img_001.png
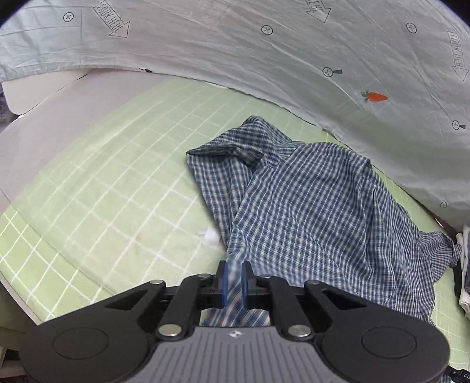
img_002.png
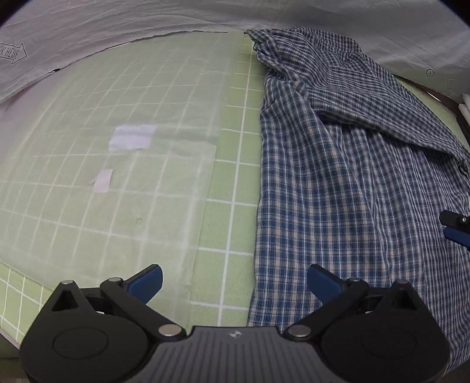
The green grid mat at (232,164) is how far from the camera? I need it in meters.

0.221 m

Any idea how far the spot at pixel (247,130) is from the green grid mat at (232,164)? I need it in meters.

0.055 m

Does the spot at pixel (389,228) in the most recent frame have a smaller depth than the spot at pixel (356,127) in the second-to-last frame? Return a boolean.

True

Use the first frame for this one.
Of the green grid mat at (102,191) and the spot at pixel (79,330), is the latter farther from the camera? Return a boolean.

False

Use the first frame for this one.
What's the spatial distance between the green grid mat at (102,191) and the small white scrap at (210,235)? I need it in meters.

0.166 m

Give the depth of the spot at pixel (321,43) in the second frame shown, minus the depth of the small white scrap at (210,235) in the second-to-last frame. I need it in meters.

0.055 m

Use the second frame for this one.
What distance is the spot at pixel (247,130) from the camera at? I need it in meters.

0.243 m

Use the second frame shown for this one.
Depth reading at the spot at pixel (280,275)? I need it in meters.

0.171 m

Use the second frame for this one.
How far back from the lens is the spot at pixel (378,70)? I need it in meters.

0.323 m

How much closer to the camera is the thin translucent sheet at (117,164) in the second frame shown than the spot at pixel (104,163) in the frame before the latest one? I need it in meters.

0.077 m

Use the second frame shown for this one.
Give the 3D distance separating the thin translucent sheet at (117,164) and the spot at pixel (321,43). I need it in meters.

0.464 m

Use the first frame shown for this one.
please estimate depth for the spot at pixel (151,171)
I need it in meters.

0.311 m

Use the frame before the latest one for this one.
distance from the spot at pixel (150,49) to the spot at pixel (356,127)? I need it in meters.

0.608 m

